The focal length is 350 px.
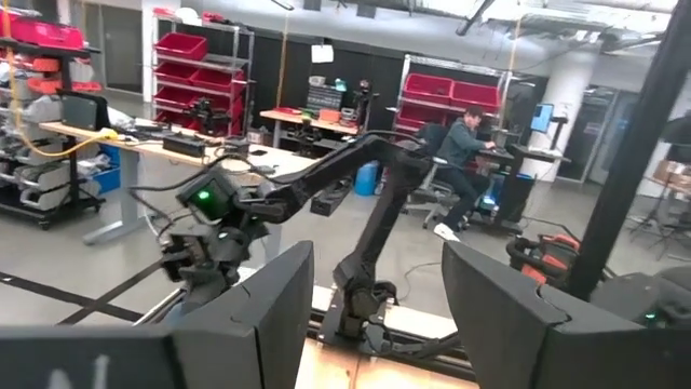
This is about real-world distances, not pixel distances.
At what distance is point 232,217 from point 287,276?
0.493m

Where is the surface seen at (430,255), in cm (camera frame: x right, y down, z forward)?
(78.9, 55.8, 337.1)

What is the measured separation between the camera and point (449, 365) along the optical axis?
680 mm

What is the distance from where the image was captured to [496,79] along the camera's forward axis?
15.215ft

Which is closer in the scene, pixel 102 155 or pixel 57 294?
pixel 57 294

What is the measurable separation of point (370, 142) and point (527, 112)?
4.521 meters

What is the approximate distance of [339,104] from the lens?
5.047 meters

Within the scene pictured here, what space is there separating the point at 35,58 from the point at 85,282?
153.2 cm

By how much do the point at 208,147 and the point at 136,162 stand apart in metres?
0.853

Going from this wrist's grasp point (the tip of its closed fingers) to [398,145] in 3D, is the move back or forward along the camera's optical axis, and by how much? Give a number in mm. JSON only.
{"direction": "forward", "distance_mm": 481}

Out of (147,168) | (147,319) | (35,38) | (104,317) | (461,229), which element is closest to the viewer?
(147,319)

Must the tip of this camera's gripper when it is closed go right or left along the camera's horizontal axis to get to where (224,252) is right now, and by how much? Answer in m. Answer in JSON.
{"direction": "left", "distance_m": 0.185}

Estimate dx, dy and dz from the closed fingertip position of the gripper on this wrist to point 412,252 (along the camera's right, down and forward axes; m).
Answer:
(0.614, 0.509, 3.275)

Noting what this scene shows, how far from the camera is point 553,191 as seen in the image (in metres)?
4.705

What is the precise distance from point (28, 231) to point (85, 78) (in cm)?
120.7

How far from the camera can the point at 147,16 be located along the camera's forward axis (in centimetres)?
486.5

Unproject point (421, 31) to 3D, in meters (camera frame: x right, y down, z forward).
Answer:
(0.998, -2.258, 4.743)

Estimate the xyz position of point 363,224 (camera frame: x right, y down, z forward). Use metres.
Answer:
(0.159, 0.284, 3.742)

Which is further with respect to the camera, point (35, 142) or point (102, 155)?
point (102, 155)

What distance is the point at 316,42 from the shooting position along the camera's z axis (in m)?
5.012

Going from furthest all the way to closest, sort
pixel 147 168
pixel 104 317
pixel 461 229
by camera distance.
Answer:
pixel 461 229 > pixel 147 168 > pixel 104 317

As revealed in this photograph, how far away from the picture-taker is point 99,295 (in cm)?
203.5

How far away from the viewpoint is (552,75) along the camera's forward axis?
4.353m

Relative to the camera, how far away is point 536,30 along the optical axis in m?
4.404

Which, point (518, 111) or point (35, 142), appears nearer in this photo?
point (35, 142)

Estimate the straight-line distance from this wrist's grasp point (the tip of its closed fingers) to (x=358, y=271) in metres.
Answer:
0.562

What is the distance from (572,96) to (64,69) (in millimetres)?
5128
